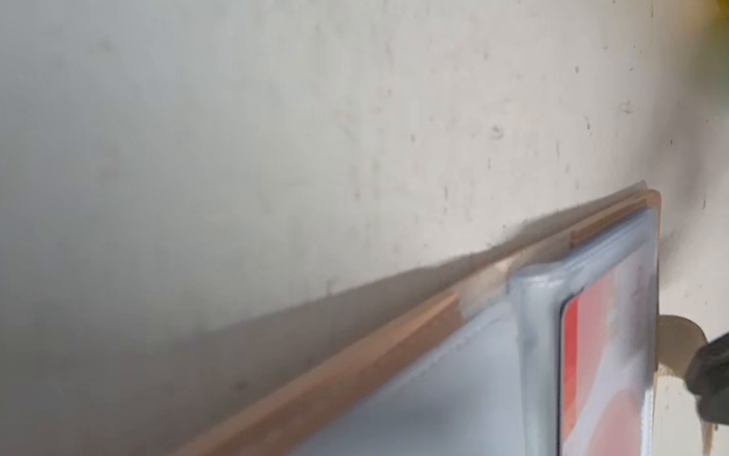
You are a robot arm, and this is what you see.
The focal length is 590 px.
The distance between the camera and the point at (x=500, y=188) comes out to 109 millimetres.
The z-distance from the camera to the point at (x=325, y=442) is 80 millimetres.
The point at (x=545, y=171) lies at roughly 121 millimetres from the camera.
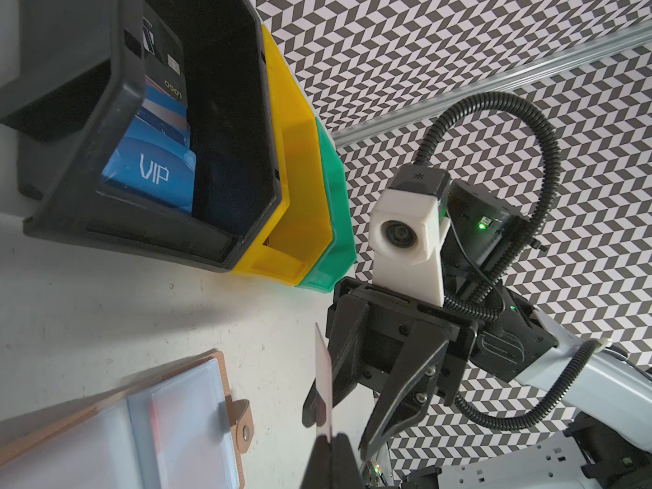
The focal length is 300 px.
The distance between the camera and the point at (x=246, y=216) comes out to 222 millimetres.
The z-distance from the camera to the point at (x=63, y=101) is 122 millimetres.
The point at (x=170, y=402) lies at roughly 172 millimetres from the camera.
